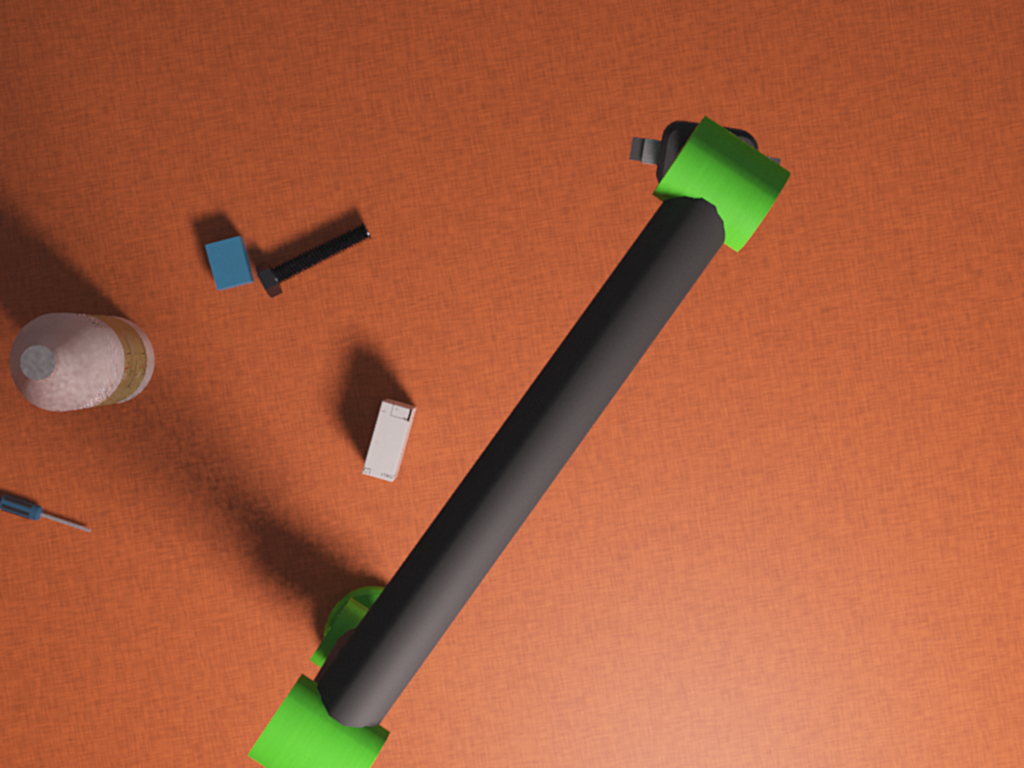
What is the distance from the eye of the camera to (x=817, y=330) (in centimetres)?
202.6

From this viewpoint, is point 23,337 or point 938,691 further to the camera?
point 938,691

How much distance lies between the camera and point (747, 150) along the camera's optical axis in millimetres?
1489

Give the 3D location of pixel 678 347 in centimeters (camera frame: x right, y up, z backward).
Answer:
(16.7, 3.7, -202.6)

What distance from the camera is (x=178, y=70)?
6.632ft

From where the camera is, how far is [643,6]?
2.020 metres

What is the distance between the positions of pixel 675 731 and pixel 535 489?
25.52 inches

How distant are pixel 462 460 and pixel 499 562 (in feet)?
0.359

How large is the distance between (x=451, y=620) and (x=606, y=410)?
1.959ft

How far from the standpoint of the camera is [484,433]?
6.654ft

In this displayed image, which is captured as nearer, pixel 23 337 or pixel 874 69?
pixel 23 337

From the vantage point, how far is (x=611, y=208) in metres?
2.024

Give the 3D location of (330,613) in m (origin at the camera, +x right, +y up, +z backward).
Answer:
(-0.180, -0.228, -2.001)

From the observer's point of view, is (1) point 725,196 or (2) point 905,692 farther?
(2) point 905,692

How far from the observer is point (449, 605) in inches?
57.21

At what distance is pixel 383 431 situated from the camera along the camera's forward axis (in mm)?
1946

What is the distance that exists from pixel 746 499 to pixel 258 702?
20.99 inches
